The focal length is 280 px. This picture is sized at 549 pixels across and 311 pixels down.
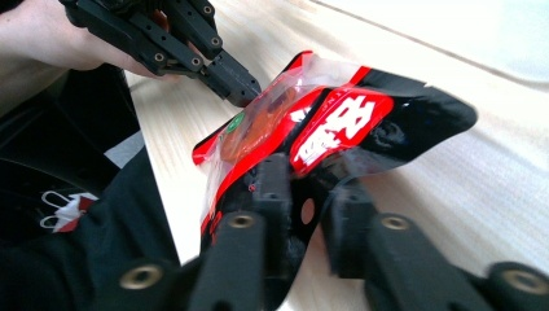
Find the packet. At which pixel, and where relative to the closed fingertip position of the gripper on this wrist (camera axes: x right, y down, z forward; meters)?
(337, 123), offset (0.012, -0.017, -0.018)

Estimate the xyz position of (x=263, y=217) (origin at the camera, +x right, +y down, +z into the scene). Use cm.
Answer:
(-0.3, 1.6, 7.5)

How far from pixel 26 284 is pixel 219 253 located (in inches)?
11.90

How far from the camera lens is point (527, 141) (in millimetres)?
116

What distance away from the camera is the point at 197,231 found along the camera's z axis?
0.18m

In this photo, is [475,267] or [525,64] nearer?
[475,267]

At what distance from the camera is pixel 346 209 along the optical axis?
74 millimetres

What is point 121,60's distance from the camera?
20.1 cm

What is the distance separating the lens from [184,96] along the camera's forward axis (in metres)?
0.27

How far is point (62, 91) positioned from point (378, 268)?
0.42 metres

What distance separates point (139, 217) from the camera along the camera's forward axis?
0.29 m

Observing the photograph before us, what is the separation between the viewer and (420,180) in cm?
13.1

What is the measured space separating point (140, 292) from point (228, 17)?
306 millimetres

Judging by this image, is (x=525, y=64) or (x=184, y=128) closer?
(x=525, y=64)

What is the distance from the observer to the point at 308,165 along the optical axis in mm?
96

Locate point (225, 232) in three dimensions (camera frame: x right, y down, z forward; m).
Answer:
(-0.011, 0.018, 0.067)

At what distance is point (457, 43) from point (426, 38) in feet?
0.06

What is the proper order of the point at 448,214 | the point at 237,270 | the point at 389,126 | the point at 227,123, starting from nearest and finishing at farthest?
the point at 237,270 < the point at 389,126 < the point at 448,214 < the point at 227,123
